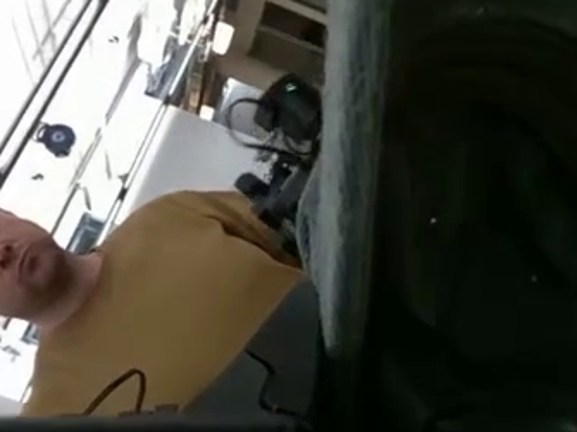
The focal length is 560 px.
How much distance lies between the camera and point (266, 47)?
4603 mm

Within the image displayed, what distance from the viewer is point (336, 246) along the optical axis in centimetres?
8.2

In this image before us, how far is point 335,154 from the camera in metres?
0.081

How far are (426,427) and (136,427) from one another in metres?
0.035

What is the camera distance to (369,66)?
0.077 meters

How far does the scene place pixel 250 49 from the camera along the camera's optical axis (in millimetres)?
4577

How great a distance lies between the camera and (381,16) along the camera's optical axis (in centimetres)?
7.6

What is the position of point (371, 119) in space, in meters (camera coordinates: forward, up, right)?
(0.079, 0.014, 0.012)

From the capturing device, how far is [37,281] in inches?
29.16

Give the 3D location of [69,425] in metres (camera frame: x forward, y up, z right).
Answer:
(0.034, -0.013, -0.014)

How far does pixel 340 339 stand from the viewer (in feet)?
0.276

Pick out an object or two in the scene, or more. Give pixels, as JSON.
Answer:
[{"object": "person", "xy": [92, 298]}]

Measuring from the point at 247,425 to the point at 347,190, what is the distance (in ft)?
0.166
